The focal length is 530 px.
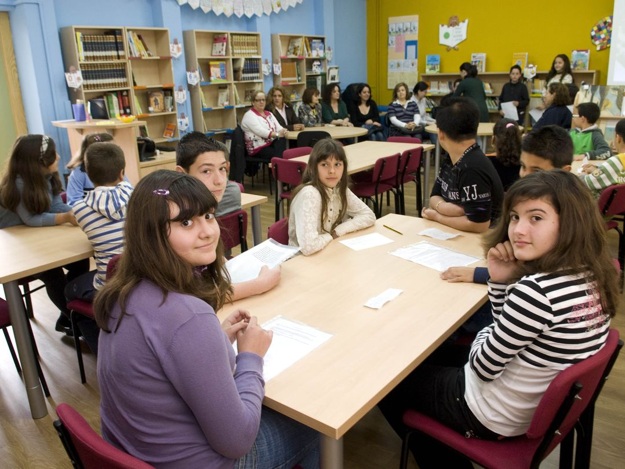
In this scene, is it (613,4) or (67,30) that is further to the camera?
(613,4)

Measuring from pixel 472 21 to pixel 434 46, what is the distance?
74cm

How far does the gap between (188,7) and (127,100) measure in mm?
1612

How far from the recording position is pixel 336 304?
1.80m

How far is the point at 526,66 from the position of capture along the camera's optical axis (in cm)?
817

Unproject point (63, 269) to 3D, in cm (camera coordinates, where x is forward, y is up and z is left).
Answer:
(368, -24, 172)

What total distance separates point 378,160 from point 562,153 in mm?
2096

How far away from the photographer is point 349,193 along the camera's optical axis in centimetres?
275

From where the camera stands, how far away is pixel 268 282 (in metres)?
1.91

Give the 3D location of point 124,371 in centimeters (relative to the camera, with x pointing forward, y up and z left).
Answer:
(110, -28, 39)

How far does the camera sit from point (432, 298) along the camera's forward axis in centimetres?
182

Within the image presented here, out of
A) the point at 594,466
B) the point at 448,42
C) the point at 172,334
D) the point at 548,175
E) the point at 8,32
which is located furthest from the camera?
the point at 448,42

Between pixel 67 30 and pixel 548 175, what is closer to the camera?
pixel 548 175

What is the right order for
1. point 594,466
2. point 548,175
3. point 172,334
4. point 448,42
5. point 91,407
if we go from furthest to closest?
point 448,42, point 91,407, point 594,466, point 548,175, point 172,334

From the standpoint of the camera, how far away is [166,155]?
578 cm

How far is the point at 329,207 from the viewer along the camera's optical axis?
2.69 metres

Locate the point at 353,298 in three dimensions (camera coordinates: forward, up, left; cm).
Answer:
(184, -22, -14)

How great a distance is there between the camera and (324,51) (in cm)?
861

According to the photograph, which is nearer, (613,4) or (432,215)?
(432,215)

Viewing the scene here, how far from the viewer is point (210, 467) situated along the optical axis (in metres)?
1.16

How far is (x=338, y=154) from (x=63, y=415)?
185cm

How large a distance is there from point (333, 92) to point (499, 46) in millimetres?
2856

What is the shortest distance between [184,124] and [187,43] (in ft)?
3.38
